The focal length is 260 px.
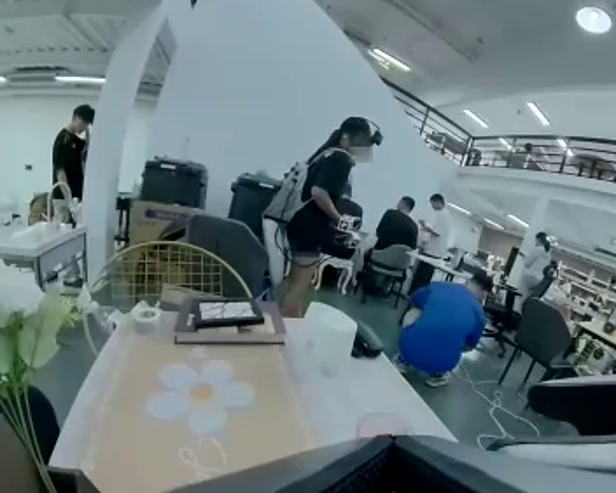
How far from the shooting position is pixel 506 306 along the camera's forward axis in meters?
2.33

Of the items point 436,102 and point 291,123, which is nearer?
point 291,123

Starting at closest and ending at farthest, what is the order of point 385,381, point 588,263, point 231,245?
1. point 385,381
2. point 231,245
3. point 588,263

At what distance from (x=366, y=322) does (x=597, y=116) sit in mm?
5354

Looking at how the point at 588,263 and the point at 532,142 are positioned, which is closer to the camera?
the point at 588,263

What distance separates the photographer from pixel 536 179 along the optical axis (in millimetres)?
3639

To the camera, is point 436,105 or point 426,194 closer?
point 426,194

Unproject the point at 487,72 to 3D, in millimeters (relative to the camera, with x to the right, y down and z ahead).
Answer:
(2914, -3390, 3826)

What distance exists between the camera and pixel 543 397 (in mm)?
114

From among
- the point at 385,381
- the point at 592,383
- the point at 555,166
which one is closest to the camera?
the point at 592,383

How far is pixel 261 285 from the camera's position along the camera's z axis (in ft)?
4.50

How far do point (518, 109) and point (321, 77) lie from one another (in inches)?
156.34

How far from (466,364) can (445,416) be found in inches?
34.14

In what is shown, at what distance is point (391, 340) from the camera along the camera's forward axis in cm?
211.5

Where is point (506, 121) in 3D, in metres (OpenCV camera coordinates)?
(3.788, -2.837, 4.354)

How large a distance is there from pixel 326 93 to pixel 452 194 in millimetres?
3445

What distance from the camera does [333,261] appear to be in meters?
3.14

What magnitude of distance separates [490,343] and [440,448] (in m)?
3.16

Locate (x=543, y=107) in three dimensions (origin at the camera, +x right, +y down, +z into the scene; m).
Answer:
(4.118, -2.991, 3.630)

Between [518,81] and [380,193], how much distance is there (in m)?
3.48

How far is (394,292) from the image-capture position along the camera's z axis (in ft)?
10.96

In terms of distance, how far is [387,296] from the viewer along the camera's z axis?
330.0 cm

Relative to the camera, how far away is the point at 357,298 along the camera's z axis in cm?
307.6
